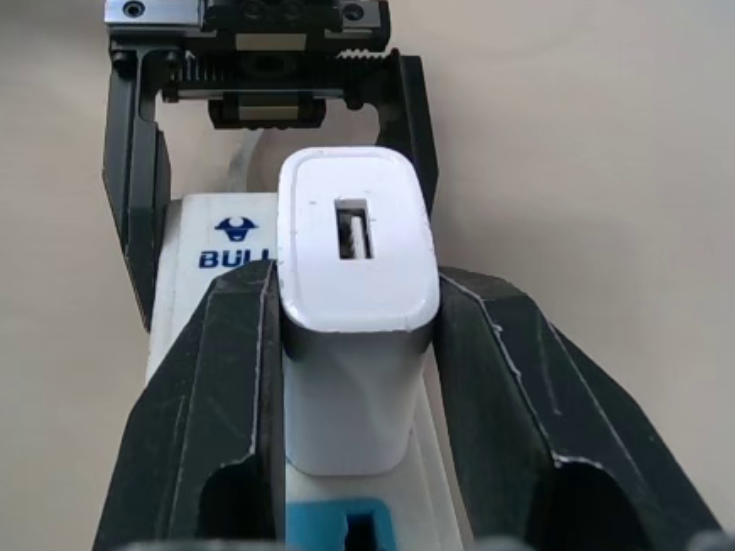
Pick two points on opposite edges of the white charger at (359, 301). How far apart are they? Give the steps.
Physical size: about 5.4 cm
Opposite edges: (352, 147), (367, 473)
Apparent size = sqrt((367 - 352)^2 + (473 - 147)^2) = 326 px
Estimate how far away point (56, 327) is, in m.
0.175
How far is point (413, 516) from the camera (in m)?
0.110
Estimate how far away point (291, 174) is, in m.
0.107
